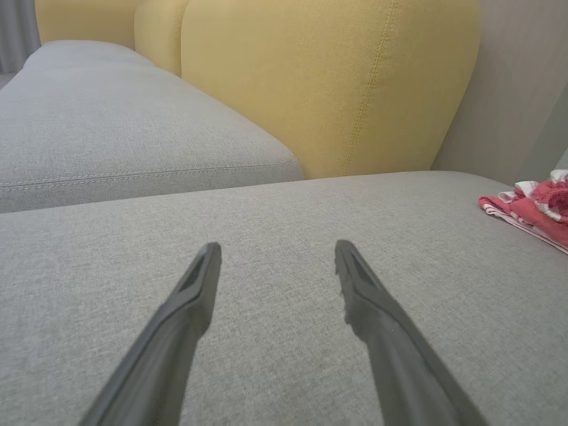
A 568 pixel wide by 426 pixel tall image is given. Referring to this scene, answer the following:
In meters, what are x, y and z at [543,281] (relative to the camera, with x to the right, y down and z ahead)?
(0.210, 0.056, 0.229)

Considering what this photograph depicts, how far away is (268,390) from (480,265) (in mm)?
201

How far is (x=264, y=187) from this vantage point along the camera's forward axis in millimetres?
334

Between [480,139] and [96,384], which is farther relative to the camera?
[480,139]

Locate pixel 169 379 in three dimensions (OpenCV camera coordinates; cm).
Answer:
(-2.5, 3.7, 6.0)

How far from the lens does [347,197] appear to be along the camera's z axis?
1.059 feet

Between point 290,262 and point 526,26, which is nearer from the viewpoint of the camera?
point 290,262

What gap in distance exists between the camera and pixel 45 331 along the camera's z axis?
0.417 feet

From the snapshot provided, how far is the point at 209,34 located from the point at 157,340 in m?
1.136

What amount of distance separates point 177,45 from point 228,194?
132.3cm

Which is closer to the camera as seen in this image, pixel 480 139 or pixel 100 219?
pixel 100 219

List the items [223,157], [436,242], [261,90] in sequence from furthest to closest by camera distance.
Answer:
[261,90]
[223,157]
[436,242]

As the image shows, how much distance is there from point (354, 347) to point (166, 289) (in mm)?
108

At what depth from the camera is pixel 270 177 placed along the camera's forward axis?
508 millimetres

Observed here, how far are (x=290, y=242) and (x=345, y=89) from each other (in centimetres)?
39.6

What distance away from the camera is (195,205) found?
264 millimetres

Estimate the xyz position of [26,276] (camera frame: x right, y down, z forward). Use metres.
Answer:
(-0.148, 0.036, 0.156)

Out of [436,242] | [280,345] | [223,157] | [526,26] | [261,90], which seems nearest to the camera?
[280,345]

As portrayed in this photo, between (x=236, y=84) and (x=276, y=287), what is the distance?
31.64 inches

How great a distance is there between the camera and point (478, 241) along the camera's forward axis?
10.56 inches

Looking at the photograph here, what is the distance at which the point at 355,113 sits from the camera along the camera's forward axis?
523mm

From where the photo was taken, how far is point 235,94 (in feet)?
2.824

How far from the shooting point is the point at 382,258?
0.218 metres
